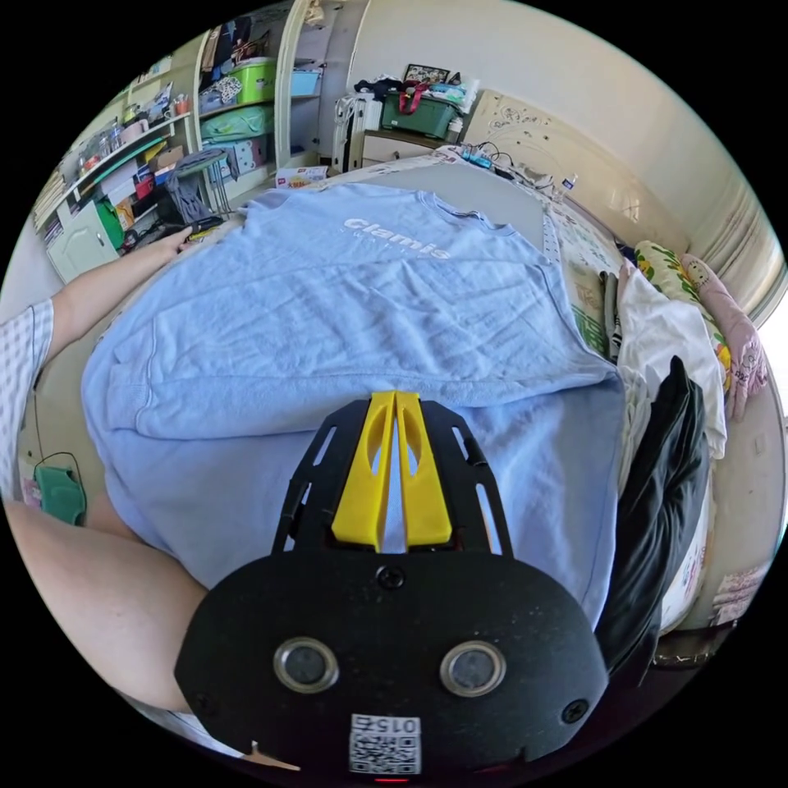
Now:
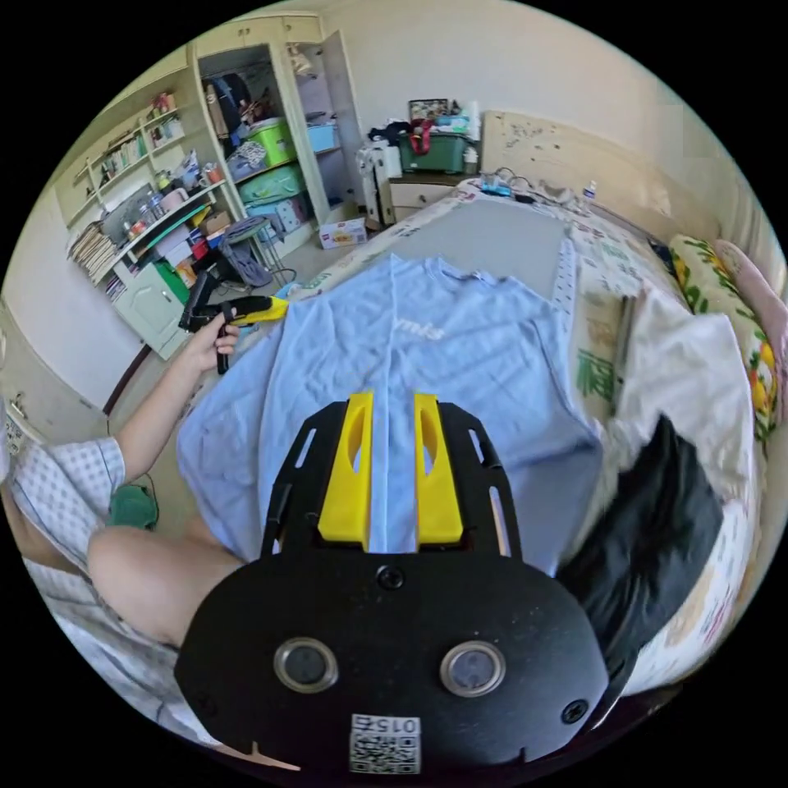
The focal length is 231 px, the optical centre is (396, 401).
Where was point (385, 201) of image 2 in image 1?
[354, 152]
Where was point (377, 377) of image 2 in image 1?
[376, 284]
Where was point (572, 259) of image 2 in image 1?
[553, 232]
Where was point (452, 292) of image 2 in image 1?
[451, 223]
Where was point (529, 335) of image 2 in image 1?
[536, 277]
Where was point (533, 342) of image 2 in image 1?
[540, 285]
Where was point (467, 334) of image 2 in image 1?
[478, 261]
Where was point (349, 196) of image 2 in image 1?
[313, 146]
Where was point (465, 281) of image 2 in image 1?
[463, 218]
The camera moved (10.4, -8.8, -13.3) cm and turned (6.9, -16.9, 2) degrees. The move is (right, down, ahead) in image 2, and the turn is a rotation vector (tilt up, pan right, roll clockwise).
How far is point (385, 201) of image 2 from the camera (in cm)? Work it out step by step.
In image 1: (354, 152)
Lens distortion: too large to triangulate
Depth ≈ 192.1 cm
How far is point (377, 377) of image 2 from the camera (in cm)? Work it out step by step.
In image 1: (376, 284)
Lens distortion: too large to triangulate
Depth ≈ 46.9 cm
